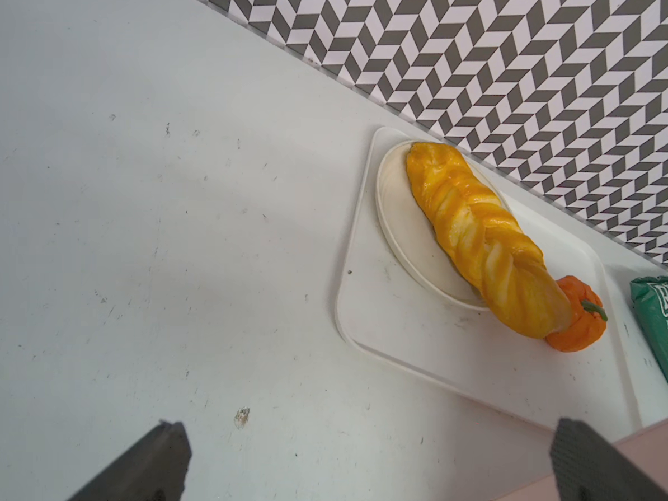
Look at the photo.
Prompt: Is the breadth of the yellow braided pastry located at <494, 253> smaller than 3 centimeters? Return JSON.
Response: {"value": false}

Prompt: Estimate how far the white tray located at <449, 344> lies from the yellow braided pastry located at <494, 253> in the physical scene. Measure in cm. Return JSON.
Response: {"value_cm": 9.2}

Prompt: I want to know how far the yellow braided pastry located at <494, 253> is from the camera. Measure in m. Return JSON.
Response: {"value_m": 0.362}

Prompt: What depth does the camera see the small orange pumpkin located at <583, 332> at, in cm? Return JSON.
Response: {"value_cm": 38.8}

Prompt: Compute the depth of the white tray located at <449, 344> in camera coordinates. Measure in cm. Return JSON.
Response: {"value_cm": 35.7}

